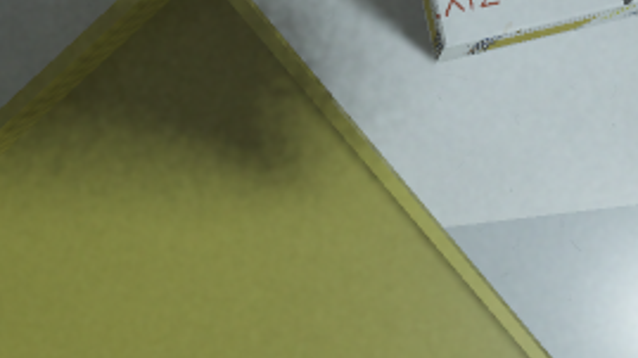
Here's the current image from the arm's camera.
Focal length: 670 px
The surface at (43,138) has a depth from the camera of 21.6 cm.
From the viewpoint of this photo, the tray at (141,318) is 21.7 cm away.
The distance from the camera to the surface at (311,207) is 20.7 cm.
